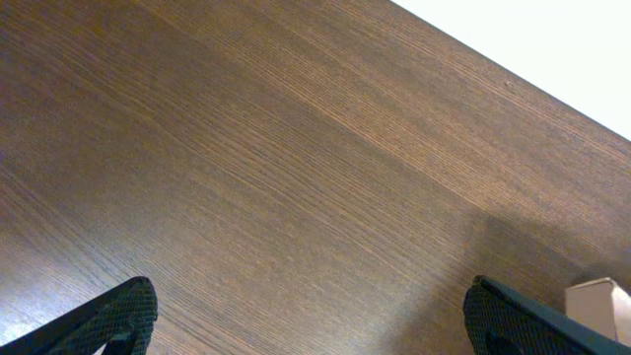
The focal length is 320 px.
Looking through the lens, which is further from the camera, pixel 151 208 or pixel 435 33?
pixel 435 33

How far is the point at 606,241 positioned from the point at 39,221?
61.1cm

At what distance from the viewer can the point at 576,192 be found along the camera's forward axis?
351mm

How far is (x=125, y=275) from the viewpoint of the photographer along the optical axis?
0.33m

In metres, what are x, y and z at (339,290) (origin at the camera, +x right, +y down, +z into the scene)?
(0.024, 0.118, 0.337)

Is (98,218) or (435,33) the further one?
(435,33)

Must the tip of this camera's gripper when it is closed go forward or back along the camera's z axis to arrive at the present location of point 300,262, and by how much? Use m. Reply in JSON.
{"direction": "forward", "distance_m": 0.243}

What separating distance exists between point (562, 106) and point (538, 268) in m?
0.18

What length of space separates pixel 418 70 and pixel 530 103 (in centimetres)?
13.2

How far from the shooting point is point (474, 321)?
90 millimetres

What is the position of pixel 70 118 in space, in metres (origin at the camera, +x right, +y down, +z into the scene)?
(-0.266, -0.064, 0.342)

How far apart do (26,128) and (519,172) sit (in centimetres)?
53.8

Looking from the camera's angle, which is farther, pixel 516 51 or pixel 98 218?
pixel 516 51

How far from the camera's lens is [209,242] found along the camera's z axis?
0.34 m

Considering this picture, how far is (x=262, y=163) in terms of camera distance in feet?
1.13

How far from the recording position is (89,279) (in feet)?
1.08

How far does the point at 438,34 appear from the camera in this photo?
1.180ft

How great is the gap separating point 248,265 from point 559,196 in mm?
347

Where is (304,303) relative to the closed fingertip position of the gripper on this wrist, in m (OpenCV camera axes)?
(-0.013, 0.097, 0.240)

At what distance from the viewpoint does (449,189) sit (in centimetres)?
34.8

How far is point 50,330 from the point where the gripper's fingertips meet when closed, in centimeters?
6.1

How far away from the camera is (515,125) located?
35.5cm

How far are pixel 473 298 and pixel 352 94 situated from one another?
29.1 cm

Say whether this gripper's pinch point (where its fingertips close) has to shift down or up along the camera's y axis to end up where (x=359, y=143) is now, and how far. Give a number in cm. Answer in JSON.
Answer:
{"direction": "up", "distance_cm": 7.2}

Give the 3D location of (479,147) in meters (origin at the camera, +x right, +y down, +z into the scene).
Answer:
(0.179, -0.034, 0.352)
